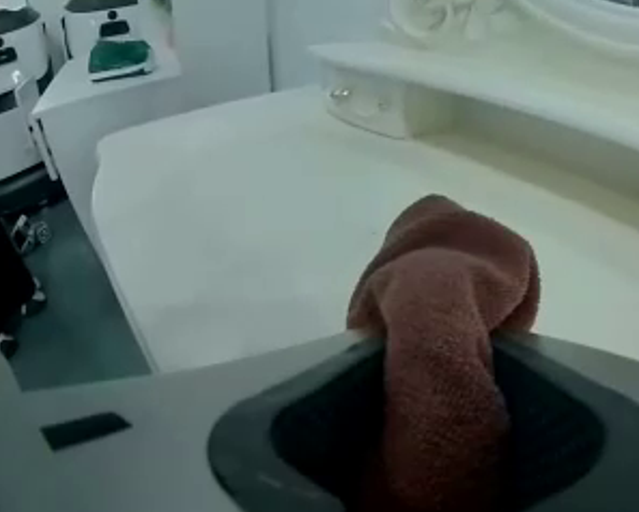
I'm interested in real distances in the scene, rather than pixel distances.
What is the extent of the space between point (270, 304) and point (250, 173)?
0.171 meters

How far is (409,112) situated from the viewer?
0.333 m

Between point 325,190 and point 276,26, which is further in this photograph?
point 276,26

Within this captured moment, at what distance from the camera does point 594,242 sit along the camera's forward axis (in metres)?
0.197

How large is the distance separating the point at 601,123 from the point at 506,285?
183 mm

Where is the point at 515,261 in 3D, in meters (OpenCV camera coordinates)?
(0.064, 0.005, 0.098)

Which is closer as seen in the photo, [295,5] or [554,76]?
[554,76]

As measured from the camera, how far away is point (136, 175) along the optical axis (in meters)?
0.361

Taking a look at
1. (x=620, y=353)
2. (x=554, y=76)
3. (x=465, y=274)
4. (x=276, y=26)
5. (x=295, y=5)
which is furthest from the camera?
(x=276, y=26)

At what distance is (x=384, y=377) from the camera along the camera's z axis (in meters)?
0.098

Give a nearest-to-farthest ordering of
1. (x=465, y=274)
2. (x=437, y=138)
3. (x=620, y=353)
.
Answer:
(x=465, y=274)
(x=620, y=353)
(x=437, y=138)

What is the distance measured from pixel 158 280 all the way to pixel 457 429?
217 millimetres

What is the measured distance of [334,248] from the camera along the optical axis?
0.243m

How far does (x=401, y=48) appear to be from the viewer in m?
0.394

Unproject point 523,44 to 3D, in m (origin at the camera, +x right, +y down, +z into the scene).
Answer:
(0.213, -0.230, 0.256)

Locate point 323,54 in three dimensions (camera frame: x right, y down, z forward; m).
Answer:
(-0.009, -0.251, 0.373)

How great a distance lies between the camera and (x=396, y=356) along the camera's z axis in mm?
94

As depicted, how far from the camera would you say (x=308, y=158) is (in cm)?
35.1

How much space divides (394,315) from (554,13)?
0.335 metres

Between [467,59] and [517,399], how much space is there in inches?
15.74

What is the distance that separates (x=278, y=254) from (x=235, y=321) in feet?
0.191

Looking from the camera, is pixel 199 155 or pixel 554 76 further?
pixel 199 155

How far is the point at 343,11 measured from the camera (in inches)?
20.62
